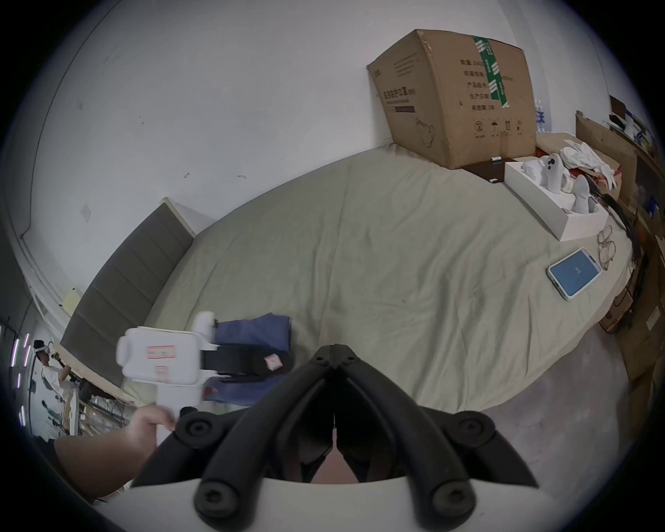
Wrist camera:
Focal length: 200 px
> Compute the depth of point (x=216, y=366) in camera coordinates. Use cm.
Approx. 16.3 cm
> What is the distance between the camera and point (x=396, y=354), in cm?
Approx. 24.8 cm
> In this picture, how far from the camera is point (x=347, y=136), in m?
Approx. 0.962 m
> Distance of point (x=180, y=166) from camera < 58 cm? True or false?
False
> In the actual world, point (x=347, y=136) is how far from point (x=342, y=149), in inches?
Approx. 3.3 in
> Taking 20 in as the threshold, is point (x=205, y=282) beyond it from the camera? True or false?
True
